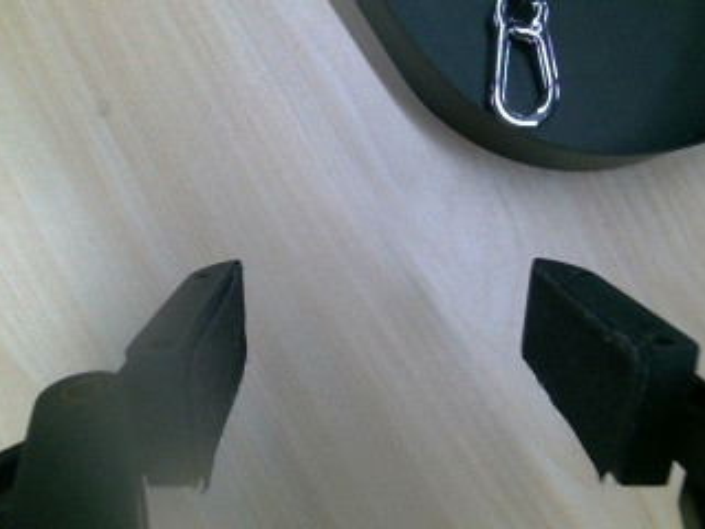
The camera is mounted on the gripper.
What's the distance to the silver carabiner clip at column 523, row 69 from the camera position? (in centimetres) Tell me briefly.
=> 17.1 cm.
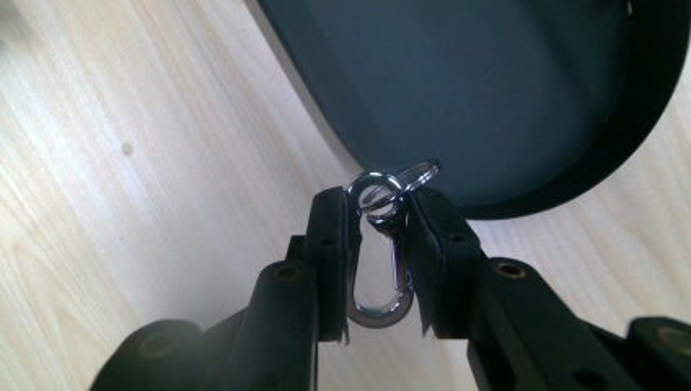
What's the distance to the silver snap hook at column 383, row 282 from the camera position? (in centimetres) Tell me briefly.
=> 18.9 cm.
